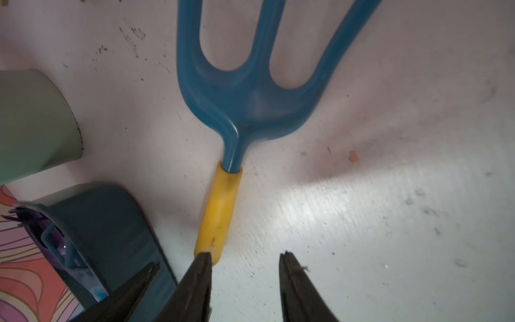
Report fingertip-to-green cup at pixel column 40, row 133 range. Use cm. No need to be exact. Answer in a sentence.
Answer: From the fingertips, the distance to the green cup at pixel column 40, row 133 comes to 24 centimeters.
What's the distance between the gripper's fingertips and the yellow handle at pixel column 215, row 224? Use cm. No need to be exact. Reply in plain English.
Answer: Straight-line range from the fingertips to the yellow handle at pixel column 215, row 224: 5 centimeters.
